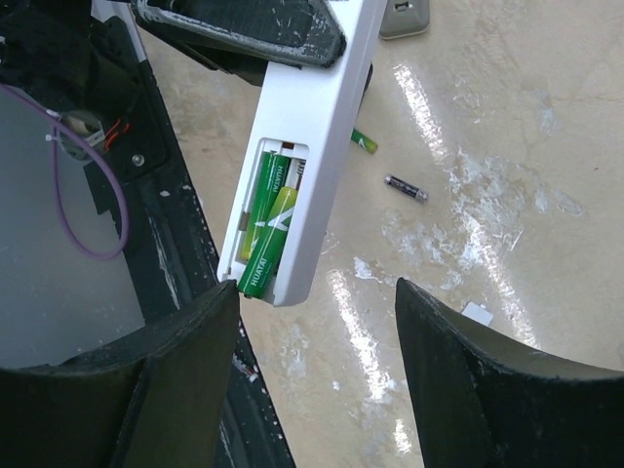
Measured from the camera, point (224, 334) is 0.123 m away.
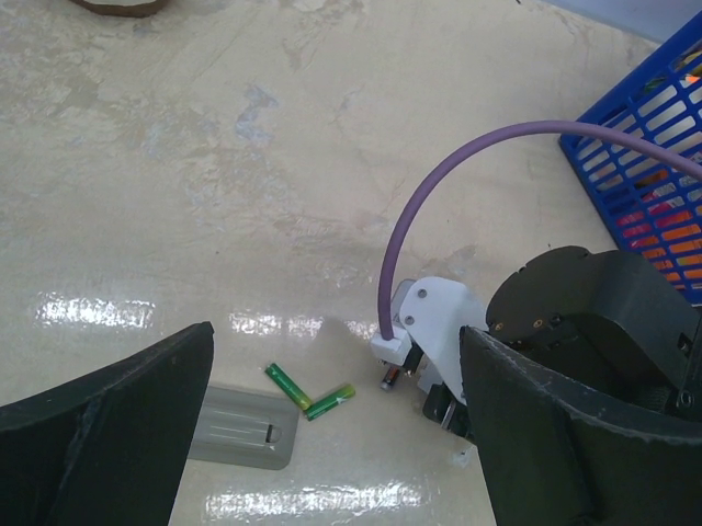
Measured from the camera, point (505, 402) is 0.103 m away.
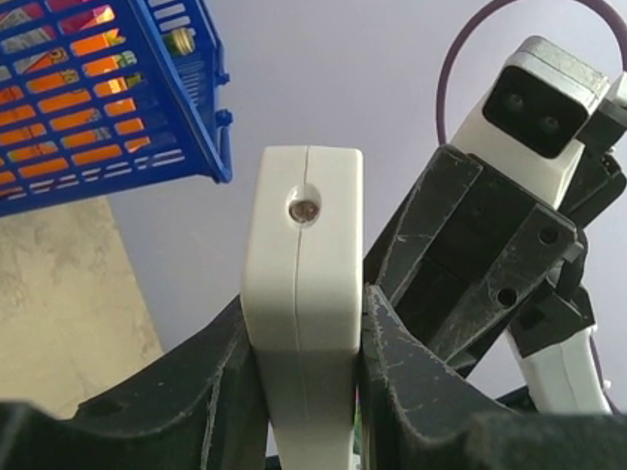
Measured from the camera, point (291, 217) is 0.100 m away.
